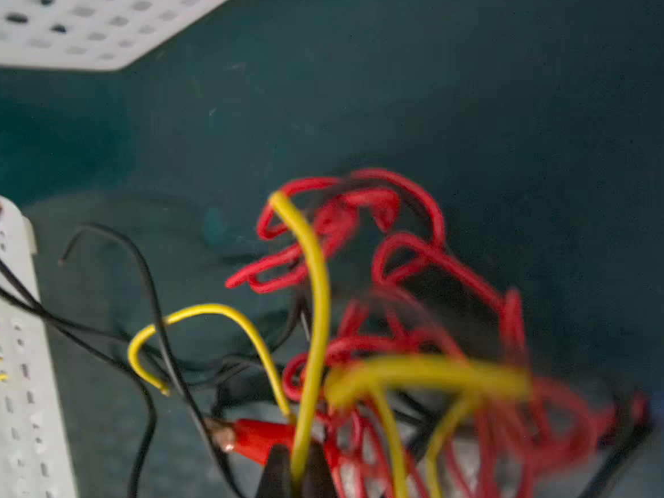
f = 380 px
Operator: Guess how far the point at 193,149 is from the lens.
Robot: approx. 15.4 cm
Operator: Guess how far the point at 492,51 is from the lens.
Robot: approx. 11.8 cm
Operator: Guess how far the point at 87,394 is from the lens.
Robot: approx. 18.0 cm
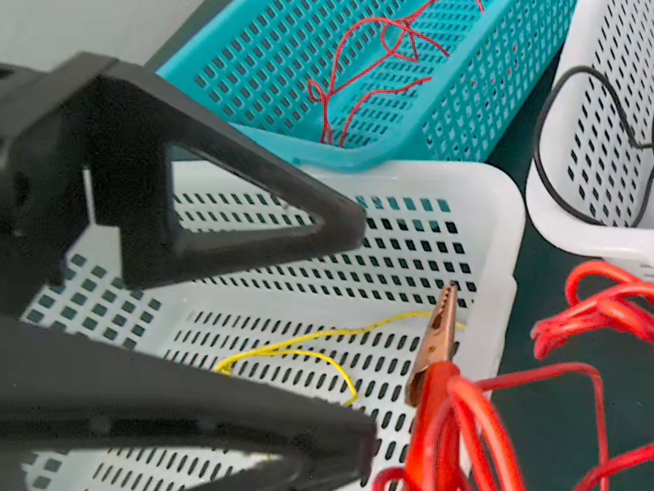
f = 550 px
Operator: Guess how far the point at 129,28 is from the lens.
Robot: approx. 84.3 cm
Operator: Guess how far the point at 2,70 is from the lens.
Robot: approx. 17.9 cm
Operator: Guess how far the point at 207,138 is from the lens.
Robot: approx. 18.5 cm
